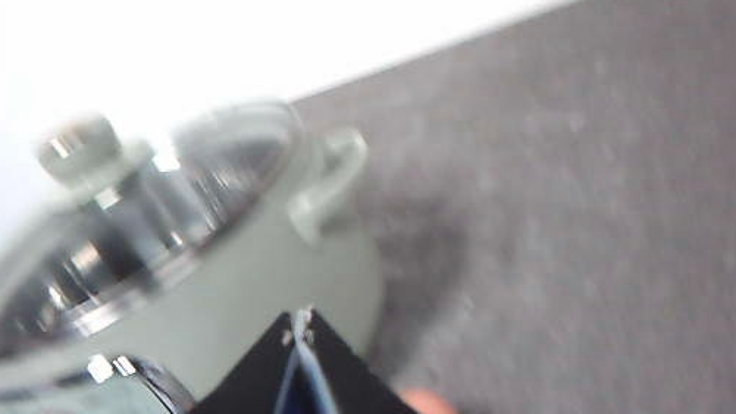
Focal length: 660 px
Looking down from my wrist, is the pot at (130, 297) off to my left?
(A) Yes
(B) No
Answer: (A)
Which side of the fingers is the lid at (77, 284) on, and how far over?
(A) 16.0 centimetres to the right
(B) 16.0 centimetres to the left
Answer: (B)
Compute the distance along the gripper's forward axis from the finger tips to the pot.
(A) 8.1 centimetres
(B) 14.9 centimetres
(C) 50.0 centimetres
(D) 27.3 centimetres
Answer: (B)
How far forward, along the gripper's axis, is the lid from the tips of the jaws?
(A) 31.0 centimetres
(B) 16.7 centimetres
(C) 4.9 centimetres
(D) 9.0 centimetres
Answer: (A)
